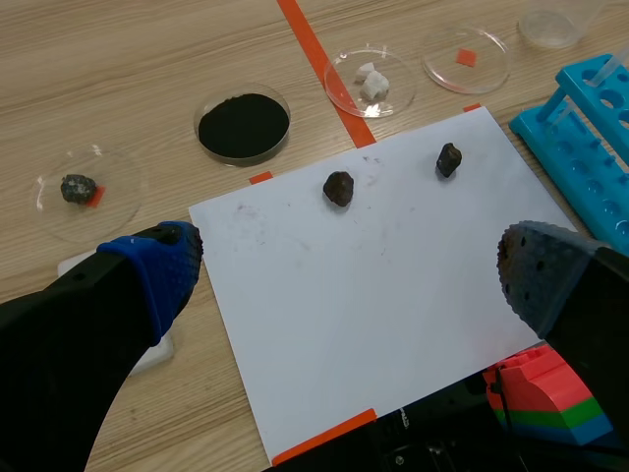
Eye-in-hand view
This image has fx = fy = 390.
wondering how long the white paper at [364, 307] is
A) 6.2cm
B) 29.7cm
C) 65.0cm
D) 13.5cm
B

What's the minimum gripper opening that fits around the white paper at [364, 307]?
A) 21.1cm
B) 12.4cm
A

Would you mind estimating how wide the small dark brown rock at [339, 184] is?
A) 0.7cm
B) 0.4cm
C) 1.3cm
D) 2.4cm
D

